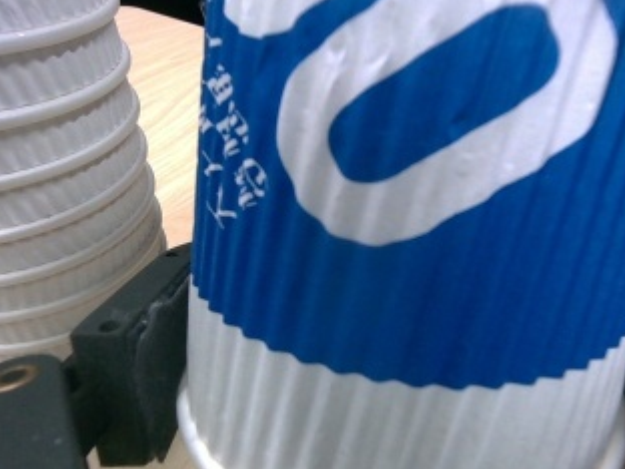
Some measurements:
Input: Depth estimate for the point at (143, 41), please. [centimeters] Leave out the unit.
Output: 51.1
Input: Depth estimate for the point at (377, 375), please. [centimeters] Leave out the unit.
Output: 5.2
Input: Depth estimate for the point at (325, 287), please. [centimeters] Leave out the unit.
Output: 5.1
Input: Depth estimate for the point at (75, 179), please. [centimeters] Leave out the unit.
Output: 11.8
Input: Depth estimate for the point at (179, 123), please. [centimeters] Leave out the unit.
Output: 37.8
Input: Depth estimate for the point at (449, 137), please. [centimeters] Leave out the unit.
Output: 4.4
